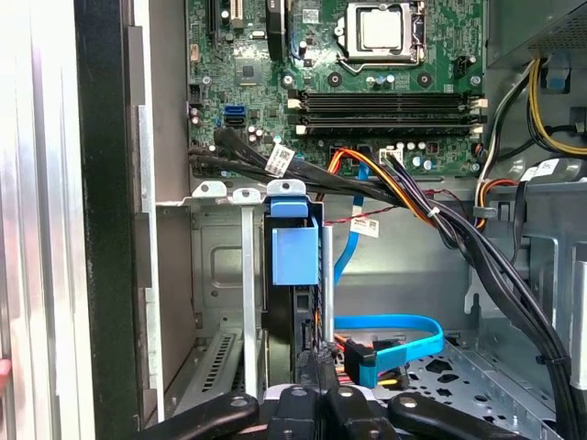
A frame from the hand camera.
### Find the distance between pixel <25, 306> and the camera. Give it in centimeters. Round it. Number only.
32

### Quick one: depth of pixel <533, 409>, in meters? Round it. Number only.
0.21

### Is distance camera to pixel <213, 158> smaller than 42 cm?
yes

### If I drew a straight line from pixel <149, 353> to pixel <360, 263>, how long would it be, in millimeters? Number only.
212

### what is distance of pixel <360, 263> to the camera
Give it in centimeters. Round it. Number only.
33

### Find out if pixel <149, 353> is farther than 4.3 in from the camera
yes

